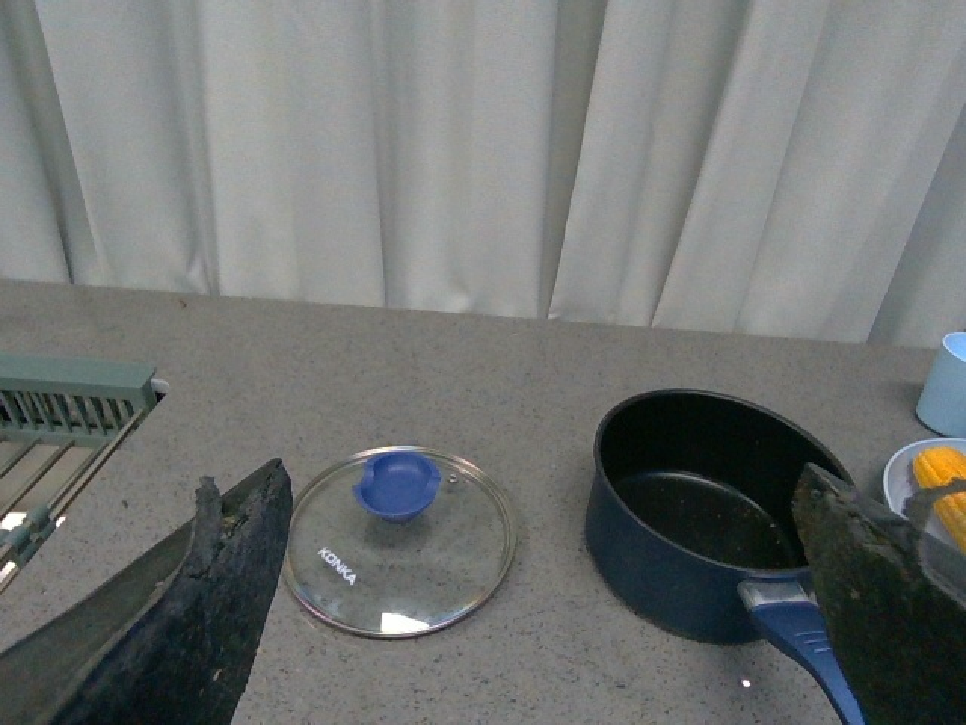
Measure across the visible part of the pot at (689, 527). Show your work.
Actual span ≈ 16.4 cm
Opposite edges: (697, 639), (803, 432)
Span in pixels = √((803 - 697)² + (639 - 432)²) = 233 px
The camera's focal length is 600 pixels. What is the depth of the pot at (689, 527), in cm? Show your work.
Distance = focal length · actual span / span in pixels = 600 · 16.4 / 233 = 42.2 cm
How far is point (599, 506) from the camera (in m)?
0.40
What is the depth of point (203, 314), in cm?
69.5
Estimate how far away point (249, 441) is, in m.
0.52
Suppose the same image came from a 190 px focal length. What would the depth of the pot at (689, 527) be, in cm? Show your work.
Distance = focal length · actual span / span in pixels = 190 · 16.4 / 233 = 13.4 cm
